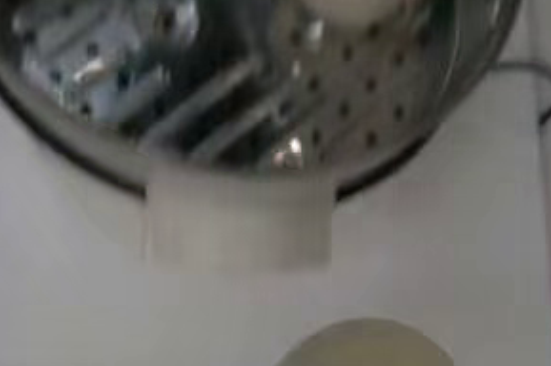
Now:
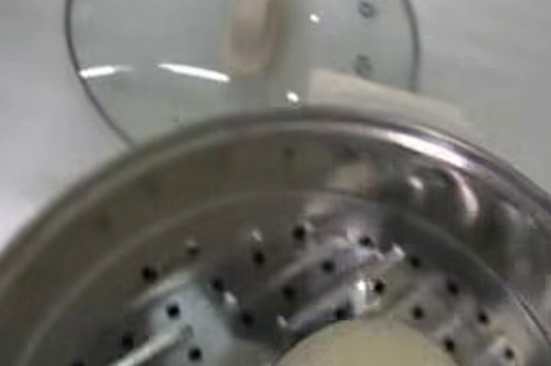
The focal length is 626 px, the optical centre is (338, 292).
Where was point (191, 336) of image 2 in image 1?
out of view
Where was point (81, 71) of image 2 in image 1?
out of view
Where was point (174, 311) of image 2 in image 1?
out of view
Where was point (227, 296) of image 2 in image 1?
out of view
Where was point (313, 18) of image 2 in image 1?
out of view
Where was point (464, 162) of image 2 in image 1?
out of view
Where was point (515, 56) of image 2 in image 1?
out of view
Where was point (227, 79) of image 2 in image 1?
out of view
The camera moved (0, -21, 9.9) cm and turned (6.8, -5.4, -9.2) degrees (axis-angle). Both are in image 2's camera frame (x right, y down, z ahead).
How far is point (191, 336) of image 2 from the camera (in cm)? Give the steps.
Match in image 1: out of view, so can't triangulate
Depth ≈ 29.8 cm
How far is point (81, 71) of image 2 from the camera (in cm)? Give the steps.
Match in image 1: out of view, so can't triangulate
Depth ≈ 47.1 cm
